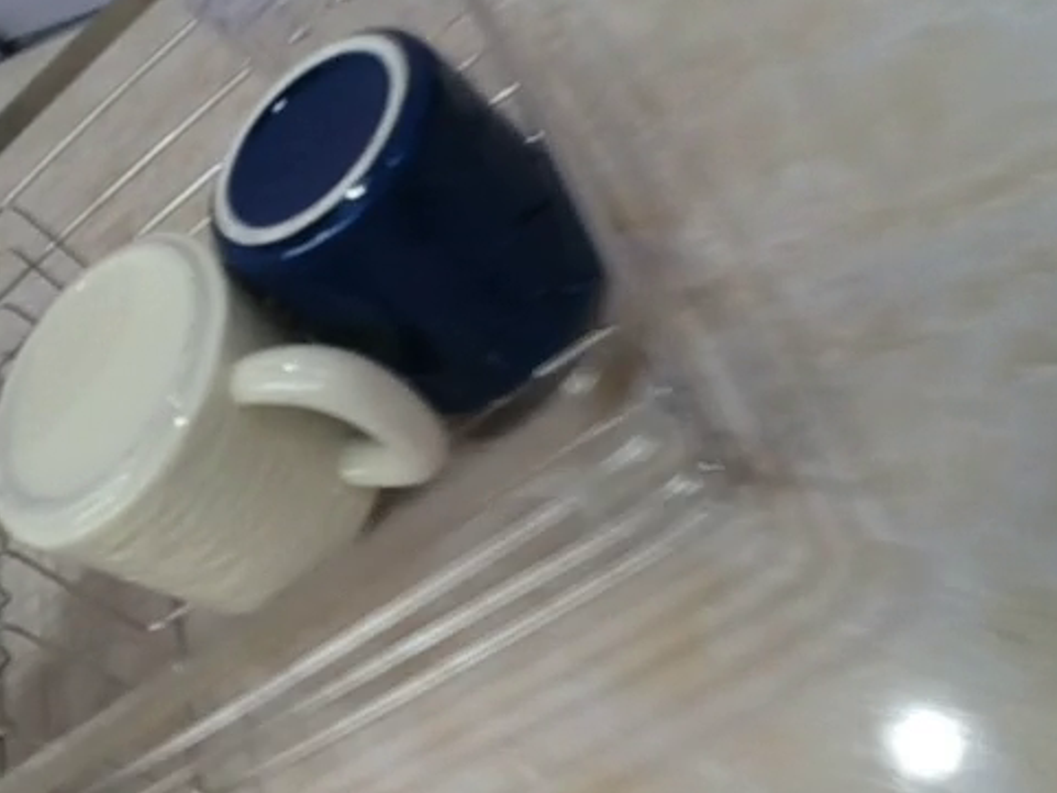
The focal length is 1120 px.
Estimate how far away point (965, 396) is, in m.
0.274
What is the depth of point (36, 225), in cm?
63.9
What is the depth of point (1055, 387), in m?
0.259
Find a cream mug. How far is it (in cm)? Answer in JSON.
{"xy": [192, 453], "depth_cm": 28.3}
